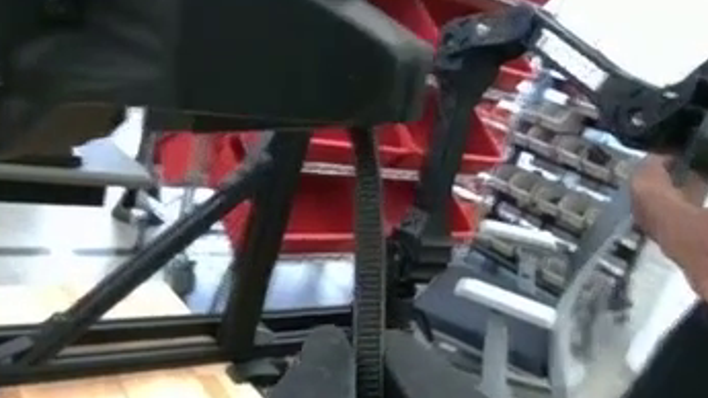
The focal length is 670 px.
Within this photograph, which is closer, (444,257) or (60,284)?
(60,284)

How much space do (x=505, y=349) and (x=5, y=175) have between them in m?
1.298

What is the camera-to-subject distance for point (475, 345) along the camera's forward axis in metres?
1.766

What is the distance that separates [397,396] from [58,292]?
74.2cm

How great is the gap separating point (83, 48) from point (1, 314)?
63.8 cm

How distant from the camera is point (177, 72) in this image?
10.9 centimetres

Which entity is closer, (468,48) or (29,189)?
(468,48)

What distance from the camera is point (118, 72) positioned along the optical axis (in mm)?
114

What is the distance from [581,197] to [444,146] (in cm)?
264.4

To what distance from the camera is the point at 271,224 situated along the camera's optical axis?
696mm

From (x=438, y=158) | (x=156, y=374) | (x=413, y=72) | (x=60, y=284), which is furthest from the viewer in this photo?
(x=438, y=158)

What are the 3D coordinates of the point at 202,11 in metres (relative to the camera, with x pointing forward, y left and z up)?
(0.105, 0.024, 0.029)

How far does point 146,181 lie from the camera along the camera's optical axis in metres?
0.985

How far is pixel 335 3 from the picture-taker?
102mm

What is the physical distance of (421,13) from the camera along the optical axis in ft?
7.412

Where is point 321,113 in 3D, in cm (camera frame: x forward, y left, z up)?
(10.2, 0.5, 1.3)

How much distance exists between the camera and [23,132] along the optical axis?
0.398 ft

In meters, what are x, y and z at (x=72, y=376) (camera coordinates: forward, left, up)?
(0.597, 0.265, -0.167)

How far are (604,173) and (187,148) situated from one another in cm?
194.0

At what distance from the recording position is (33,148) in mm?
124

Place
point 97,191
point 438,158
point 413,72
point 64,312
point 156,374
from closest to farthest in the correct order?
point 413,72, point 64,312, point 156,374, point 438,158, point 97,191

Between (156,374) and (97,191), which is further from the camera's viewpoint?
(97,191)

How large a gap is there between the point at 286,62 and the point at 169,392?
0.596m
